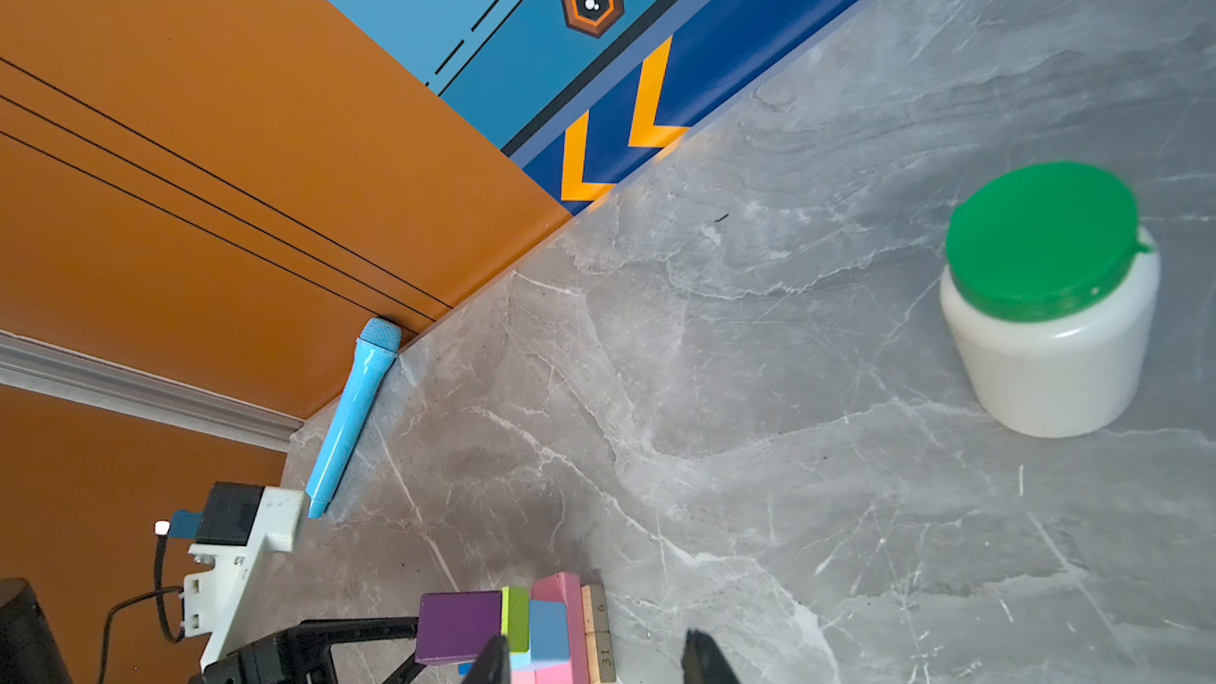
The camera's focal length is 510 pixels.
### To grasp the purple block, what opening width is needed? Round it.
Approximately 4 cm

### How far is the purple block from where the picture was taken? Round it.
Approximately 26 cm

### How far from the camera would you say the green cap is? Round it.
Approximately 13 cm

